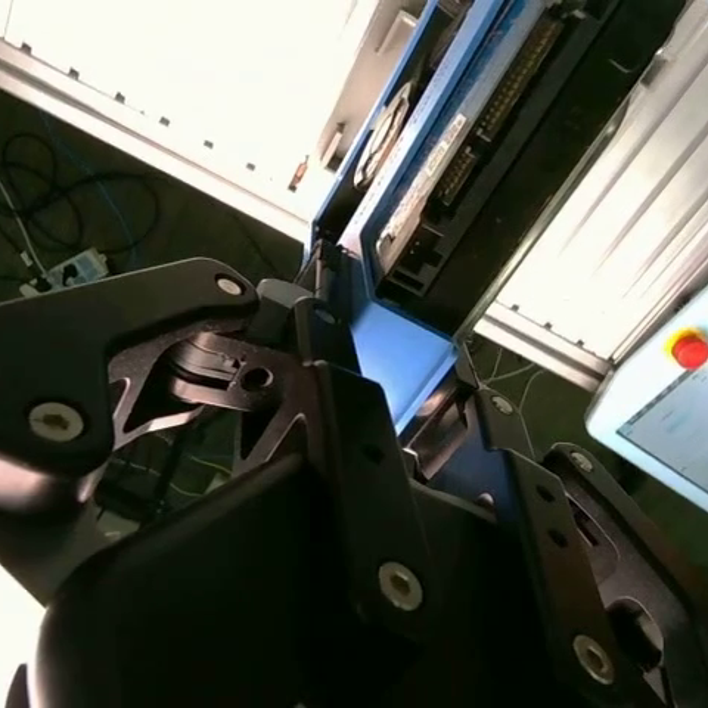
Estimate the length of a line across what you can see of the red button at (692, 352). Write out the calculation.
Actual size: about 3.1 cm
Edge pixels: (678, 338), (703, 363)
Size in the image = sqrt((703 - 678)^2 + (363 - 338)^2) = 35 px
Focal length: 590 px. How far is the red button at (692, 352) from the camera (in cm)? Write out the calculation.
Distance from the camera = focal length * actual size / size in the image = 590 * 3.1 / 35 = 52.3 cm
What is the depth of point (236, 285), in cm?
11.3
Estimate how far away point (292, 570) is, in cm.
7.0
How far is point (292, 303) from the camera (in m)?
0.122
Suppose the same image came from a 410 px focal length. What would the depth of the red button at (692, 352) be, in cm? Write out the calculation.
Distance from the camera = focal length * actual size / size in the image = 410 * 3.1 / 35 = 36.3 cm
